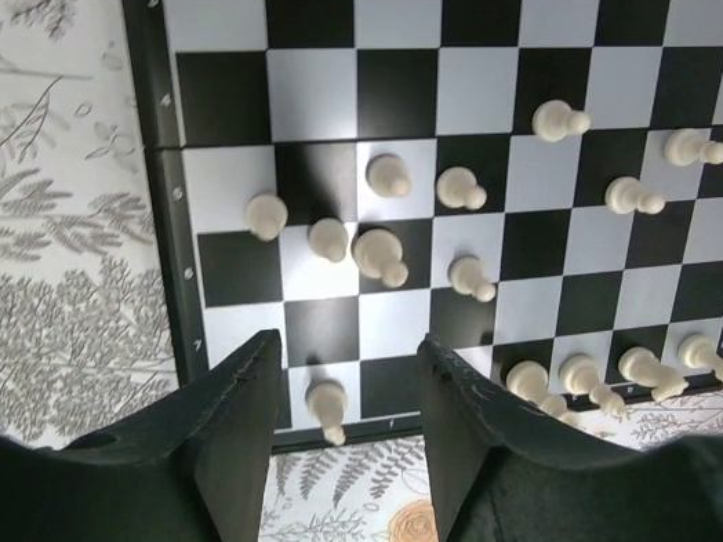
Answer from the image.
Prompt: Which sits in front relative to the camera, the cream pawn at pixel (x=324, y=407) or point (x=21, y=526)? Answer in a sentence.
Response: Point (x=21, y=526) is nearer the lens.

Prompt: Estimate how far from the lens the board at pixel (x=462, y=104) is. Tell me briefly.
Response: 8.2 inches, roughly.

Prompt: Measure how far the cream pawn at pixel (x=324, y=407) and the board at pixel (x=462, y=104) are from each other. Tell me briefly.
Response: Looks like 5.4 inches.

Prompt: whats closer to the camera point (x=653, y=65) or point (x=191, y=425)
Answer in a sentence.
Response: Point (x=191, y=425) is in front.

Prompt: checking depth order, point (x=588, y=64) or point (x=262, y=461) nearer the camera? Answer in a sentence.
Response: That would be point (x=262, y=461).

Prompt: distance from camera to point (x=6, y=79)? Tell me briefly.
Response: Close to 7.4 inches.

